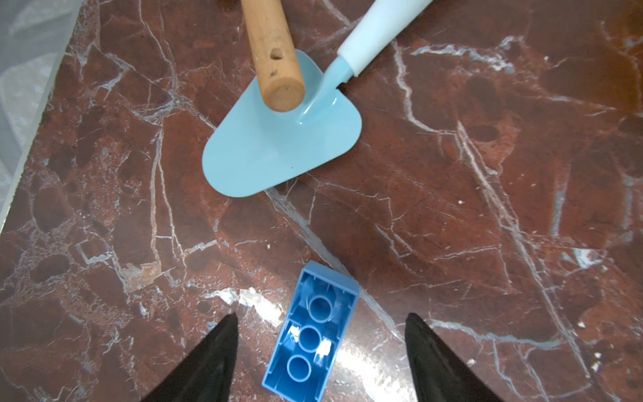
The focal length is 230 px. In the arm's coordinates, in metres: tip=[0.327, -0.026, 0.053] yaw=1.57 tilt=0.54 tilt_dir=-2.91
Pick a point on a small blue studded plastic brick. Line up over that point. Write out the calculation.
Small blue studded plastic brick: at (327, 292)
Where the gripper would land: (326, 304)
Gap right in the image ≈ 0.000 m
Gap up in the image ≈ 0.006 m
Image right, in the arm's axes = (cos(yaw), sin(yaw)) = (cos(1.57), sin(1.57)) = (0.001, 1.000)
Image up, in the arm's axes = (-sin(yaw), cos(yaw)) = (-1.000, 0.001)
Move = gap right × image right + gap up × image up = 0.000 × (0.001, 1.000) + 0.006 × (-1.000, 0.001) = (-0.006, 0.000) m
Target = tip + move = (0.327, -0.026) + (-0.006, 0.000) = (0.321, -0.026) m
Distance to move = √((-0.006)² + 0.000²) = 0.006 m
Lined up before the move (within 0.02 m)? 0.006 < 0.02, so yes
